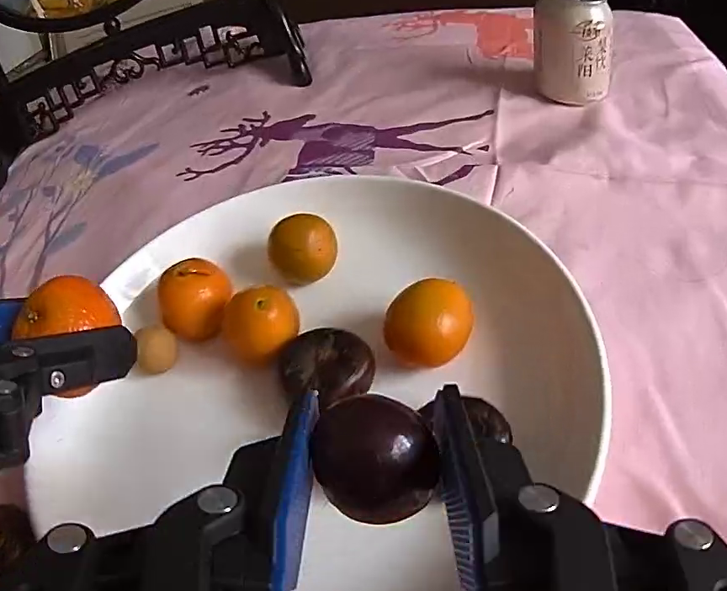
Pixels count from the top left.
Q1. Give the depth of the plum at x=375, y=460 relative to the camera. Answer none if you can't see it.
A1. 101 mm

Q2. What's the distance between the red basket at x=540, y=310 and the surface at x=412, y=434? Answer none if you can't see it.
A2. none

Q3. From where the camera stands, is the surface at x=77, y=28 or the surface at x=149, y=274 closer?
A3. the surface at x=149, y=274

